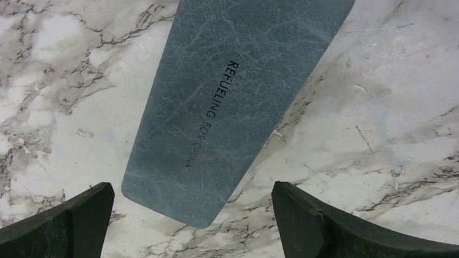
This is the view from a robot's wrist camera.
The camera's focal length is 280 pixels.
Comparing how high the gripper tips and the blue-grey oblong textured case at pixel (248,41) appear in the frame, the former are lower.
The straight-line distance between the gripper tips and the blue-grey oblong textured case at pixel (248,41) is 7.7 cm.
